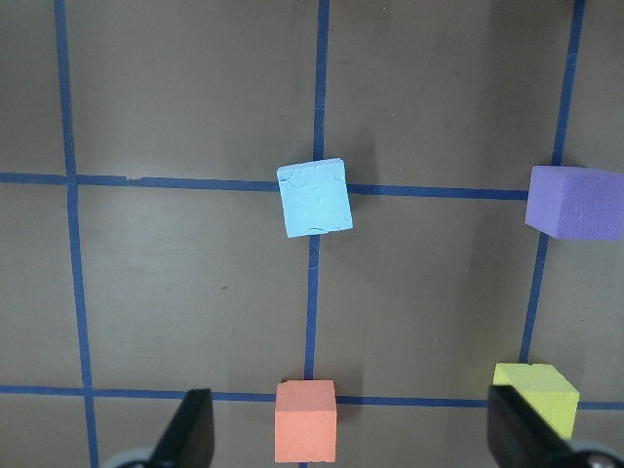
Query: Could you estimate how far the point at (586,152) is from the camera in cm? Round it. Just the number.
Result: 45
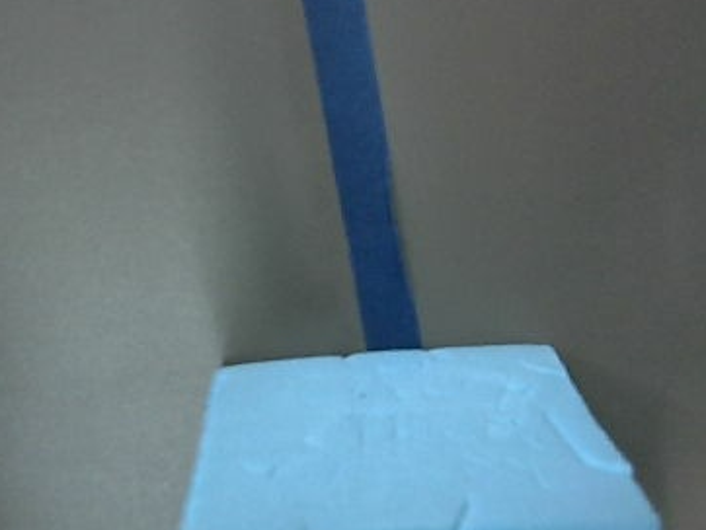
Query: Could you estimate how far the point at (41,392) is from the camera in cm? Round it. Just the number.
Result: 17
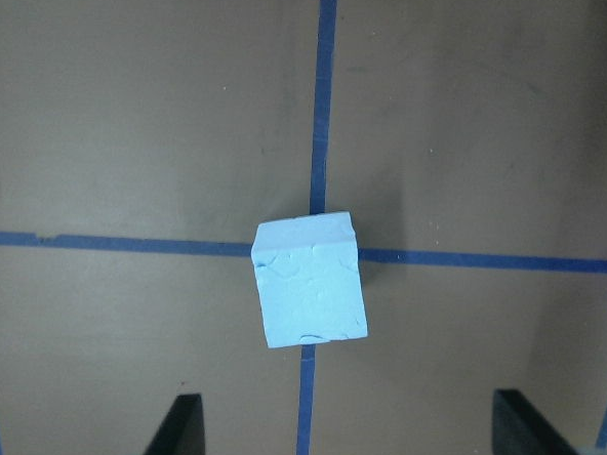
Query: Could you estimate how far the point at (50,288) is from the camera in cm? Round it. Just the number.
Result: 34
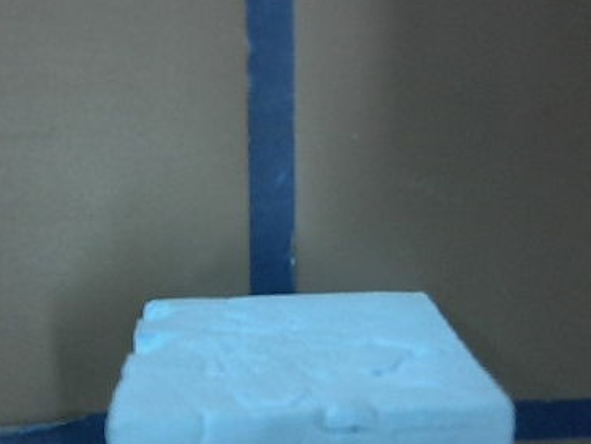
Query: Could you estimate how far the point at (247,406) is from the camera in cm? Round it. Just the number.
Result: 11
